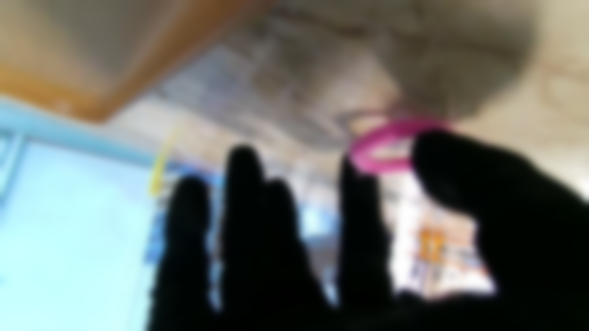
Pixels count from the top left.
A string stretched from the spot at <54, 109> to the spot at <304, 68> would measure one hundred seventy-three millimetres.
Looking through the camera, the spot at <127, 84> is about one hundred thirteen millimetres away.
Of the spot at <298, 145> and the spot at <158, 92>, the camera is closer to the spot at <158, 92>.
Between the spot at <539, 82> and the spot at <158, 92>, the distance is one hundred forty-seven millimetres.
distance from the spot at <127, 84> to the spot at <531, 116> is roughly one hundred fifty-five millimetres
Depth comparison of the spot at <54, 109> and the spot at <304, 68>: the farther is the spot at <54, 109>.
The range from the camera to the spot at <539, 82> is sixty-three millimetres.
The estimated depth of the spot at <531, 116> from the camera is seventy-six millimetres.
